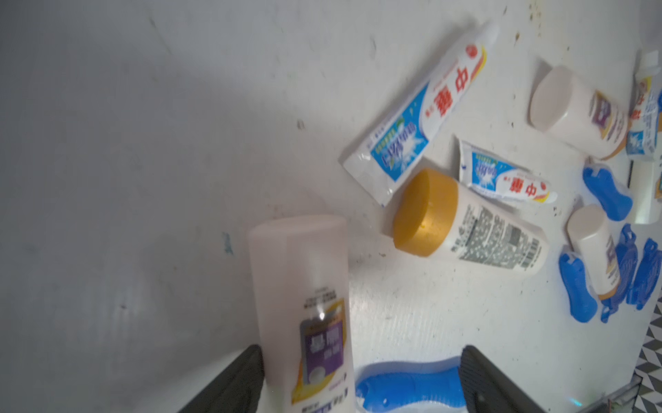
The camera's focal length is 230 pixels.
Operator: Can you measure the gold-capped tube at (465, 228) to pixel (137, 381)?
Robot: About 0.16 m
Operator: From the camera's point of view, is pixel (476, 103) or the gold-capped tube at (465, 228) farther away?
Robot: Pixel (476, 103)
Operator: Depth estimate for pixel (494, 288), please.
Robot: About 0.19 m
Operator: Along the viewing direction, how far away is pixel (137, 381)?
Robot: About 0.09 m
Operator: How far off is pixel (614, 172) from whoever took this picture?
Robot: About 0.26 m
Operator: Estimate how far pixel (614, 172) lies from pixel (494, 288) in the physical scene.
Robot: About 0.23 m
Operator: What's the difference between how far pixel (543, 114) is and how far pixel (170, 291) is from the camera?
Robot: About 0.08 m
